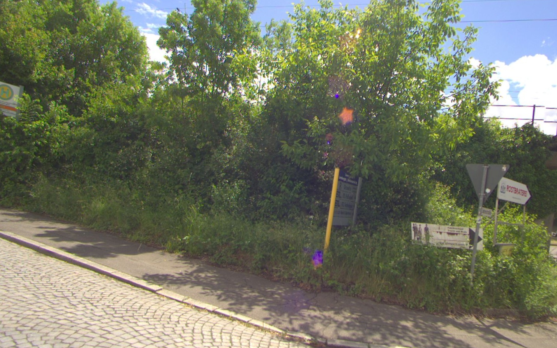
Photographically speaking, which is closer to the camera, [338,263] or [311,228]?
[338,263]

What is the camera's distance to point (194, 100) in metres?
12.7

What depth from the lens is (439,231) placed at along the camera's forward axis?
759 centimetres

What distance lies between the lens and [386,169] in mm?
8506

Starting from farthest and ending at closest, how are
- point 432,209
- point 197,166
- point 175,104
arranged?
point 175,104, point 197,166, point 432,209

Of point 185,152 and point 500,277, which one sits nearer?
point 500,277

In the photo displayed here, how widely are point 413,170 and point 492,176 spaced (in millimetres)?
1961

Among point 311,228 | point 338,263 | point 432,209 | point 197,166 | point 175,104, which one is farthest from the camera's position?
point 175,104

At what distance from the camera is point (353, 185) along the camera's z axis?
8378mm

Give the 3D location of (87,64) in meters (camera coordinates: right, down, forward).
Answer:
(-6.98, -3.86, 15.18)

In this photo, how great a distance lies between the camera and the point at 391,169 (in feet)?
29.0

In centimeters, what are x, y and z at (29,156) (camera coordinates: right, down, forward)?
(-710, -46, 1187)

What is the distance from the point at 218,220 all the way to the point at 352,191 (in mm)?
3063

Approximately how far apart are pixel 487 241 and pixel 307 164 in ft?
14.3

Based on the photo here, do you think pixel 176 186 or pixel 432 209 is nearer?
pixel 432 209

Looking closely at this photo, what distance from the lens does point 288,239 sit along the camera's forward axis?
24.4 ft

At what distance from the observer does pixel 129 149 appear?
1187cm

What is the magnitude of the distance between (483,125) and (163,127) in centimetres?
1092

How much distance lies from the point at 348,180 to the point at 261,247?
218 centimetres

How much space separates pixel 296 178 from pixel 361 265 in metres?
2.92

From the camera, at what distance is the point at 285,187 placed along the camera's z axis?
8287mm

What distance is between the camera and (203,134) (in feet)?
38.3

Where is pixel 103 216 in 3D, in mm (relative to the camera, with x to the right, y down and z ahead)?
(-4385, 1048, 10157)
